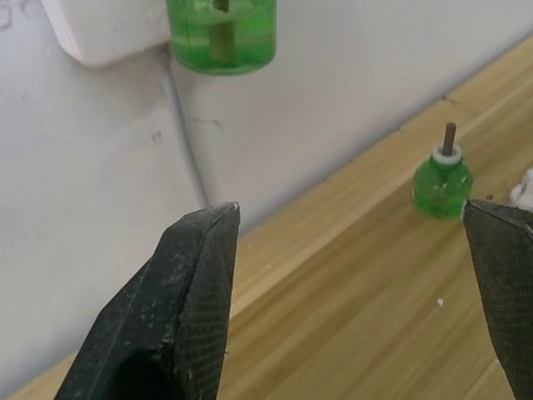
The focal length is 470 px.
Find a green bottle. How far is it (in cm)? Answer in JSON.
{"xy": [221, 21], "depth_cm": 18.0}
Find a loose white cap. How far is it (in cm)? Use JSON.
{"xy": [527, 188], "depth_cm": 34.8}
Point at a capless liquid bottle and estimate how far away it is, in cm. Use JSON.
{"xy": [444, 185], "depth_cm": 36.0}
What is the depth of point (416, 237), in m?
0.356
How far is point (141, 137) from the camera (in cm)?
26.5
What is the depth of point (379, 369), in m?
0.282
